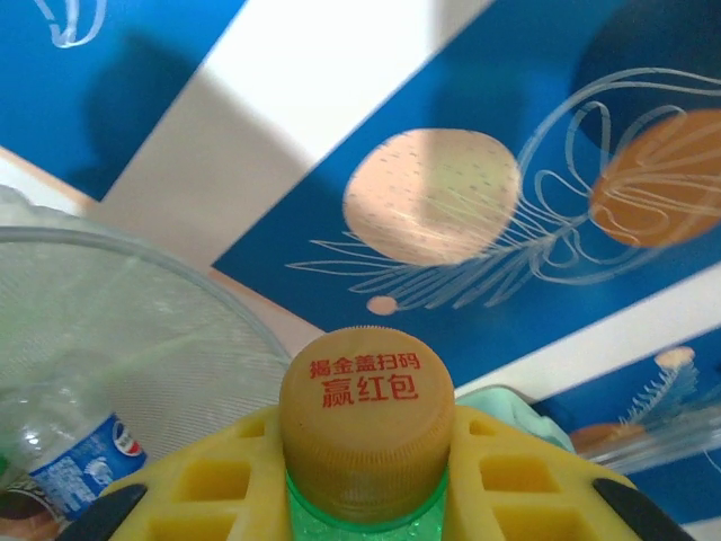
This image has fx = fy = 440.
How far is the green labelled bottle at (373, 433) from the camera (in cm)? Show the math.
Actual size: about 3.0 cm
Opposite edges: (282, 433), (451, 433)
Size in pixels = 451 - 282 = 169 px
Depth = focal length * actual size / size in pixels = 440 * 3.0 / 169 = 7.8 cm
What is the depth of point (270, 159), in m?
0.407
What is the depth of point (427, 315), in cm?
56.4
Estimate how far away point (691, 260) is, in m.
0.505
